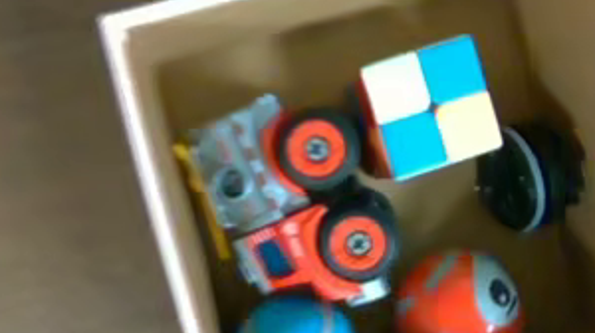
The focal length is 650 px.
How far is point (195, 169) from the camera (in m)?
0.29
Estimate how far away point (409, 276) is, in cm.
30.2
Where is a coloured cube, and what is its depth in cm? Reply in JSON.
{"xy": [467, 115], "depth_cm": 27.6}
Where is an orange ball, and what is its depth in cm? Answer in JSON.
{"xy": [459, 308], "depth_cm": 28.1}
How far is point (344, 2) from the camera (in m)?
0.28
